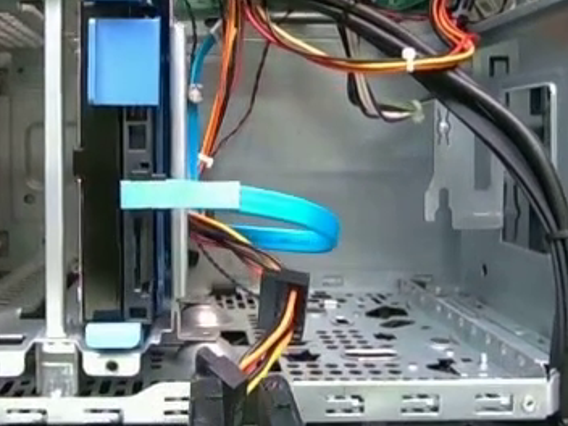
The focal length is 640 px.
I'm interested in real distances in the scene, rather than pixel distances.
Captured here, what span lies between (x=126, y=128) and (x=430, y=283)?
0.228 meters

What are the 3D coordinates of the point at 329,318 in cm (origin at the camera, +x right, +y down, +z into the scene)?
(2.0, 4.8, 30.5)

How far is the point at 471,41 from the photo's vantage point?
0.279 metres

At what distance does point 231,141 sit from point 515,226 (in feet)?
0.526

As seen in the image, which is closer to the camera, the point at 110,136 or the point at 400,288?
the point at 110,136

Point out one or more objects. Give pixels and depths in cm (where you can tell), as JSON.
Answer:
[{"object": "metal drive cage", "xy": [12, 323], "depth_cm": 21.6}, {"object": "cables", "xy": [365, 33]}]

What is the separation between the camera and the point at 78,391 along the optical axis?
193mm

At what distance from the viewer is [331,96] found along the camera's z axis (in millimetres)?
357

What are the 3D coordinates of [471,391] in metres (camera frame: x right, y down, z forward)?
(0.054, 0.052, 0.200)

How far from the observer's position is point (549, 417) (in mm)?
206

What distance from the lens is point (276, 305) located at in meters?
0.206

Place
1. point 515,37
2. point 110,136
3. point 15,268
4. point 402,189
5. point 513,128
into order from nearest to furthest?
point 110,136, point 513,128, point 515,37, point 15,268, point 402,189

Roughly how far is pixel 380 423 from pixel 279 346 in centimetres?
3.6

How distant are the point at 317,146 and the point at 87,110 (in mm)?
186

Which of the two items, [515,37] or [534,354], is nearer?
[534,354]

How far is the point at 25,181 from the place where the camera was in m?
0.330

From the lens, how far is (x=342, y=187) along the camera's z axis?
362mm

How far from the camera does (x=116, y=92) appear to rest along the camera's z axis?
0.609 feet
